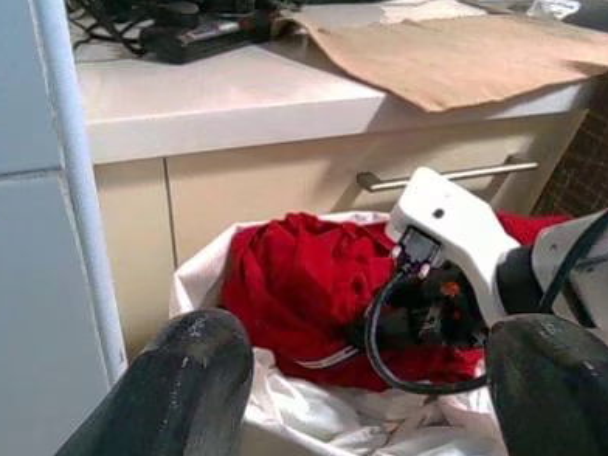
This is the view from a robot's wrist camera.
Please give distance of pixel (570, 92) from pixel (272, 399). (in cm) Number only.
48.3
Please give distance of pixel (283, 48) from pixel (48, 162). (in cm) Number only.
51.7
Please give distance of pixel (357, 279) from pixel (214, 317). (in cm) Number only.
29.3
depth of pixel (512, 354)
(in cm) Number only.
9.0
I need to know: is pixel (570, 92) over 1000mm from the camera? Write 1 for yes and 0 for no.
0
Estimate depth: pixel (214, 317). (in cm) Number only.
9.4
